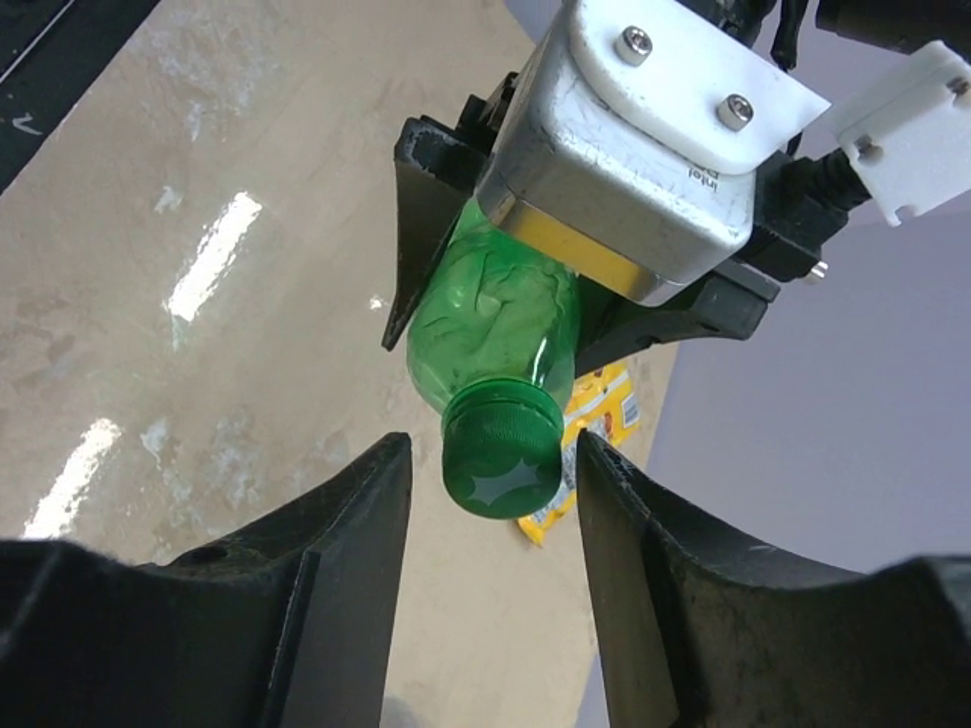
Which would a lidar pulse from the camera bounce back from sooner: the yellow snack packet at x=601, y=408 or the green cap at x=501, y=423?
The green cap
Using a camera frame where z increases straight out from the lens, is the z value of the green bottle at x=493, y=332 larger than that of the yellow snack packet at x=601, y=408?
No
